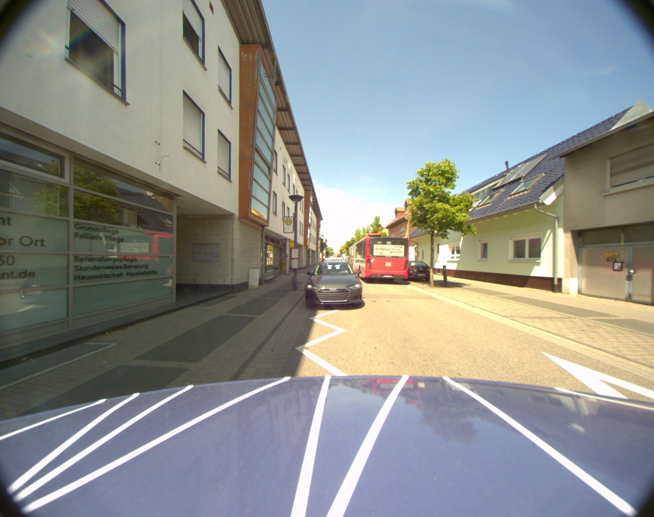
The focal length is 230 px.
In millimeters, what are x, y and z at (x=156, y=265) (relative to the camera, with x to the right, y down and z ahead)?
(-4360, 115, 5837)

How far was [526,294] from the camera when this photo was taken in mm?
10674

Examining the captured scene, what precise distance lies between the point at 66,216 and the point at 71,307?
1558mm

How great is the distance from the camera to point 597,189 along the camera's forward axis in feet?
28.8

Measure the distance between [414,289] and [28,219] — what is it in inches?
524

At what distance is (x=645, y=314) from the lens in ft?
22.2

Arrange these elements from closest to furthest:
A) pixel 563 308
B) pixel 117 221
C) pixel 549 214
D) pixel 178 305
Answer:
pixel 117 221 < pixel 178 305 < pixel 563 308 < pixel 549 214

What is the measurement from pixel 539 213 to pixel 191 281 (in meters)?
15.2

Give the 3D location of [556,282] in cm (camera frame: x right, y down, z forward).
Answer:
(1010, 93, 1017)

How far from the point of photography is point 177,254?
34.8 ft

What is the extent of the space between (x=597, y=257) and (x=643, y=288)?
1719mm

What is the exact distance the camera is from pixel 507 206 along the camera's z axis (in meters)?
12.5

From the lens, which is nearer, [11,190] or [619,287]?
[11,190]

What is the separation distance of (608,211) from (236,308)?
1362 centimetres

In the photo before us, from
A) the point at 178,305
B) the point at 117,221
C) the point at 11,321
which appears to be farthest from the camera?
the point at 178,305

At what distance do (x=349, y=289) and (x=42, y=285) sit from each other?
614 centimetres

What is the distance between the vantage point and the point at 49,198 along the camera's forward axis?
3784 mm

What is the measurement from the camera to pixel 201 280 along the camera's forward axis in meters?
9.08

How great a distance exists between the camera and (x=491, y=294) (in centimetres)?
1065

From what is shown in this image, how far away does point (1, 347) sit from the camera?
3104mm

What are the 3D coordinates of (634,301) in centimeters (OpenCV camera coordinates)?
(1063, 139, 797)

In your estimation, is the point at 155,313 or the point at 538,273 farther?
the point at 538,273

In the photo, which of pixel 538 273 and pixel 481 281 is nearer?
pixel 538 273
